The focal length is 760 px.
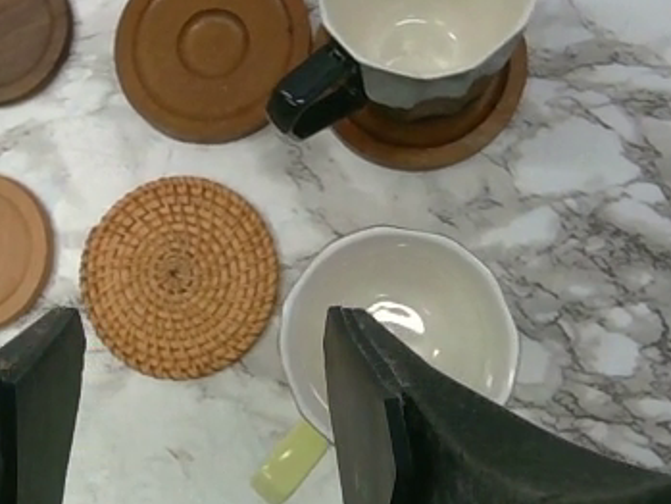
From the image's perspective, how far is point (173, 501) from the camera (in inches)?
15.28

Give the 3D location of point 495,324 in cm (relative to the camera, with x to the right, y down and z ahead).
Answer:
(5.5, 2.5, 27.8)

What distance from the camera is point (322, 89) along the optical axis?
0.971ft

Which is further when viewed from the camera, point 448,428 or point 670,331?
point 670,331

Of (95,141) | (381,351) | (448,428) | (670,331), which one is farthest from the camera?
(95,141)

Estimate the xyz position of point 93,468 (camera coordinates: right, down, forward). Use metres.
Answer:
(-0.128, 0.115, 0.392)

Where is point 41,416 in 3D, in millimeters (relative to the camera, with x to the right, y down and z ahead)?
(-44, 25, 110)

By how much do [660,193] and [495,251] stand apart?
3.32 inches

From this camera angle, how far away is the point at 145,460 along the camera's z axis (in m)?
0.391

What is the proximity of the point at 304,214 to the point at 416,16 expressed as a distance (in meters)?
0.115

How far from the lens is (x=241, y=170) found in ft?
1.329

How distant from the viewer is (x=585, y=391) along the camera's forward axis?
384 millimetres

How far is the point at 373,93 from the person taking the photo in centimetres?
32.6

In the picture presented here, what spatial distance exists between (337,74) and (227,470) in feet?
0.691

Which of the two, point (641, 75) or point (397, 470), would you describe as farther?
point (641, 75)

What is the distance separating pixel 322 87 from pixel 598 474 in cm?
24.1

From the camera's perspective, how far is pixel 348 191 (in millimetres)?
401

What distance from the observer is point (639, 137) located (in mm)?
396

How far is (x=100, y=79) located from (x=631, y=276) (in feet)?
0.978

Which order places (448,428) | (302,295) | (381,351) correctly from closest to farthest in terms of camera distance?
1. (448,428)
2. (381,351)
3. (302,295)

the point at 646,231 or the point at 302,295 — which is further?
the point at 646,231

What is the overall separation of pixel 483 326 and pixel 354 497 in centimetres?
17.0

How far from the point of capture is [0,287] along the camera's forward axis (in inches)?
15.69
